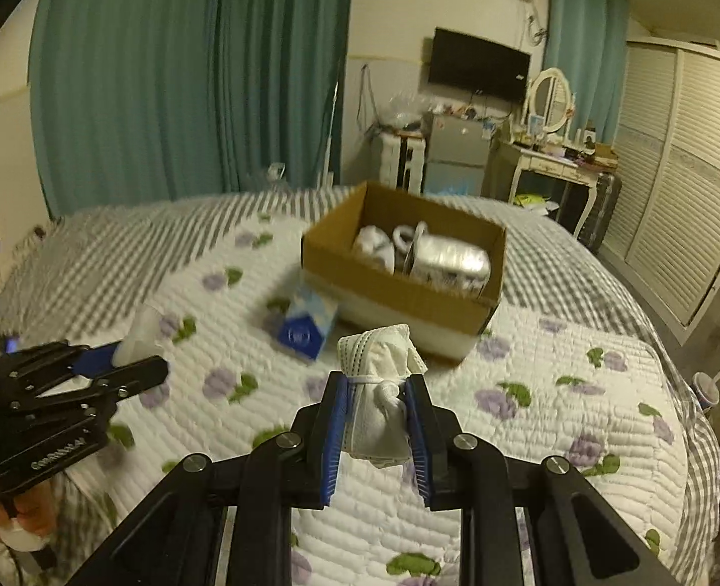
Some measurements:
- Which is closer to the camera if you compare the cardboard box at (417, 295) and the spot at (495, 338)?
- the cardboard box at (417, 295)
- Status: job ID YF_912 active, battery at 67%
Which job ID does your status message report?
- YF_912
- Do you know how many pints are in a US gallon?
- 8 pints
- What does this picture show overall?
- It shows a bedroom seen from above a bed with a floral quilt and checked bedding, with an open box on the bed and furniture along the far wall.
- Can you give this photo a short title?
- Robot gripper at work in a bedroom
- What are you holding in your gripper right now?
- I'm holding a rolled-up whitish cloth with a tie around it.
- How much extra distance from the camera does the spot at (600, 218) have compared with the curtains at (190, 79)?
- about 46.0 cm
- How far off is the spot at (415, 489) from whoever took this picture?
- about 21.1 cm
